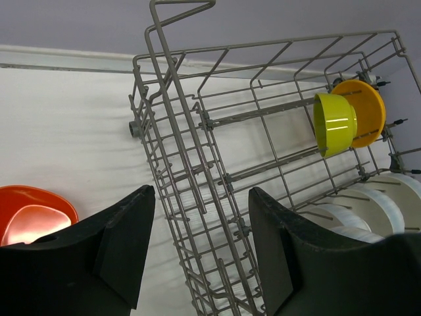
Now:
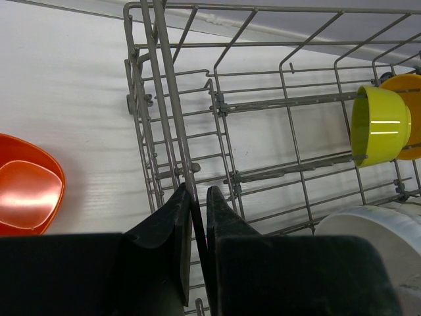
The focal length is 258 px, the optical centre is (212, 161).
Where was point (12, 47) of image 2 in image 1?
[18, 108]
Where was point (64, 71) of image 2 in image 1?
[64, 122]
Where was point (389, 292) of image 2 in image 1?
on the gripper
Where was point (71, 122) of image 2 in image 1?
[74, 165]
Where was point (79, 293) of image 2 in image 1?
on the gripper
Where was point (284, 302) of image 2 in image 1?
on the gripper
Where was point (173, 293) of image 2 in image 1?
on the gripper
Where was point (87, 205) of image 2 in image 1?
hidden
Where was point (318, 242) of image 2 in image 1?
on the gripper
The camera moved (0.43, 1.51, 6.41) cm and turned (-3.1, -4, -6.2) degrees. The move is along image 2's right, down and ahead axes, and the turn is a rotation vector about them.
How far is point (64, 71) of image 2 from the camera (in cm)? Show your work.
Match in image 1: (64, 122)
Lens distortion: small
Corrected for the turn = (64, 122) rotated by (3.1, 4, 6.2) degrees = (91, 95)
Shift in x = 91 - 64 = 27 px
Pixels from centre = 91 - 212 = -121 px
Depth = (focal length * move right - pixels from centre * move ahead) / shift = (258 * 0.43 - (-121) * 6.41) / 27 = (110.94 - (-775.61)) / 27 = 886.55 / 27 = 32.8 cm
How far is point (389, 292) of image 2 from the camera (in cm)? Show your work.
Match in image 1: it moves with the camera, so can't triangulate
Depth ~ 3.1 cm
